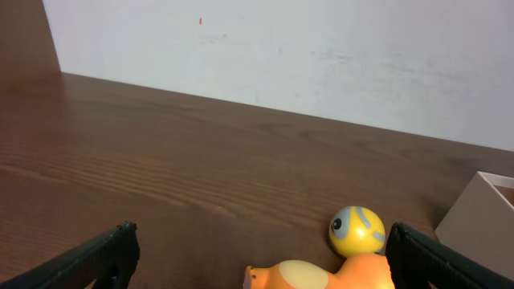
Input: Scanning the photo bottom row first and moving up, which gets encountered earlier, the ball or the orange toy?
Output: The orange toy
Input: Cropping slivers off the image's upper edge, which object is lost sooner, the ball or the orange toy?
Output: The ball
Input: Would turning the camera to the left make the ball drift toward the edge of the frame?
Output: Yes
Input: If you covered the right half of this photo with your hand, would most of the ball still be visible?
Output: No
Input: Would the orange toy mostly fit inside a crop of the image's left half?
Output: No
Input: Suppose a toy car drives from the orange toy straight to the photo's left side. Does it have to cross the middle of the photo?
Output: Yes
